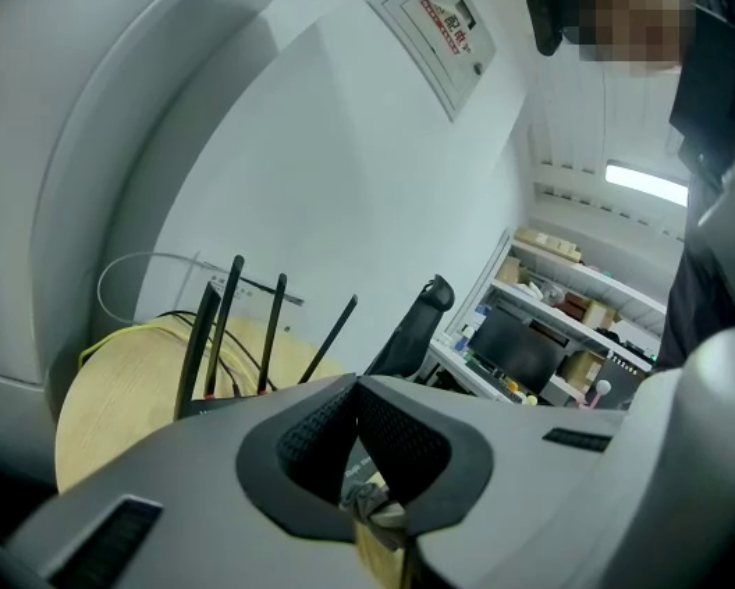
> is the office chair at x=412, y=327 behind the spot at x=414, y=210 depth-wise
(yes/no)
yes
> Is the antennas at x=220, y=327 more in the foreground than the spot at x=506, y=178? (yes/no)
yes
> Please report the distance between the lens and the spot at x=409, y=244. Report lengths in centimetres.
77.6 cm
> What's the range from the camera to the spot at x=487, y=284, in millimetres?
1929 mm
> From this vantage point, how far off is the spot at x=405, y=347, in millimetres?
1257 mm
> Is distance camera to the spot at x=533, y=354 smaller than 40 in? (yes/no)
no
